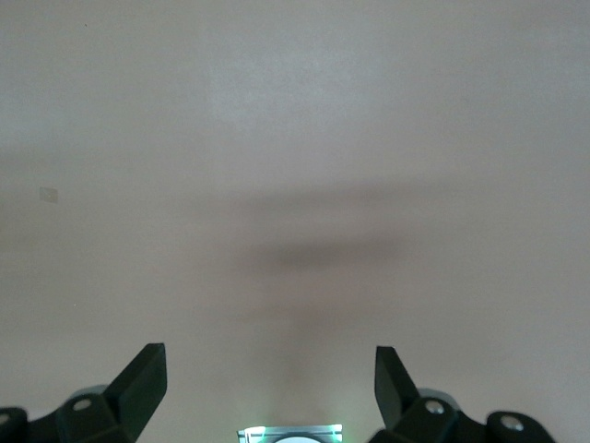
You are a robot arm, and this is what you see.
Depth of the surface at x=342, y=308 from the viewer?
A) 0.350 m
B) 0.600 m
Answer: B)
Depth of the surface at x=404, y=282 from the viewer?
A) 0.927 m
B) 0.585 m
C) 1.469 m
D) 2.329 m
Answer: B)
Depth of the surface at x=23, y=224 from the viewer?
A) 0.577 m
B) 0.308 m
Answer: A)
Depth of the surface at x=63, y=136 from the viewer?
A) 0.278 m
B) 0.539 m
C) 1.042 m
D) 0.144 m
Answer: B)
